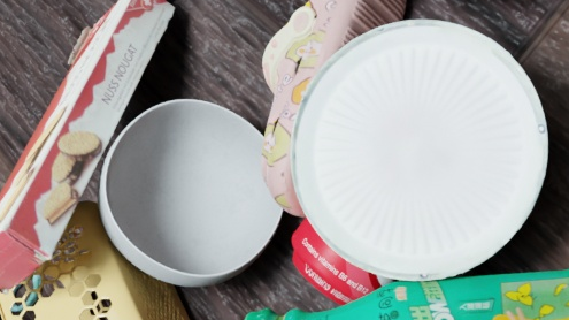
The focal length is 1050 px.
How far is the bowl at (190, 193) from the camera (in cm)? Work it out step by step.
Endpoints: (190, 98), (190, 287)
Real span ≈ 13.8 cm
Span in pixels = 287 - 98 = 189 px
Depth = focal length · real span / span in pixels = 1050 · 13.8 / 189 = 76.7 cm
